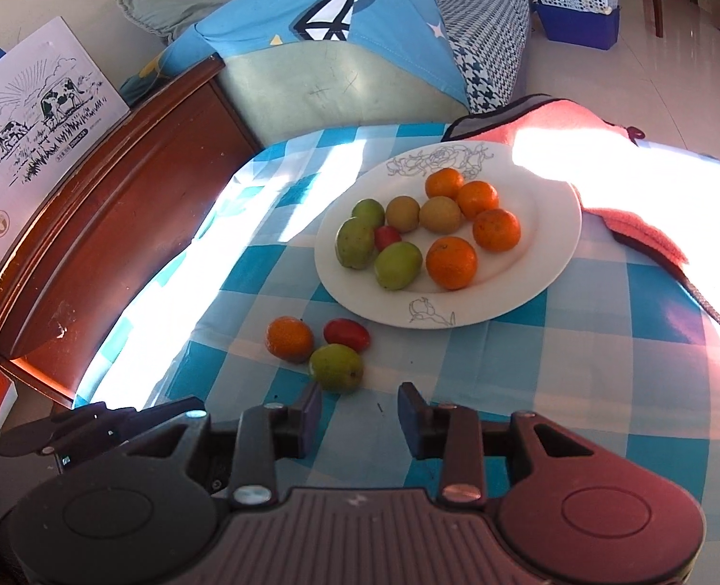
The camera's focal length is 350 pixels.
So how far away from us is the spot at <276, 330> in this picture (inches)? 8.9 inches
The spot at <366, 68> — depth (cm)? 34.8 centimeters
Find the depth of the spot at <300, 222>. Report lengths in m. 0.341 meters
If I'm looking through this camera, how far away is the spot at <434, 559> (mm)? 40 millimeters
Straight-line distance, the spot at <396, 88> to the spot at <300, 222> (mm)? 195 millimeters
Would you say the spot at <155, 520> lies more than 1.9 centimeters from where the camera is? Yes
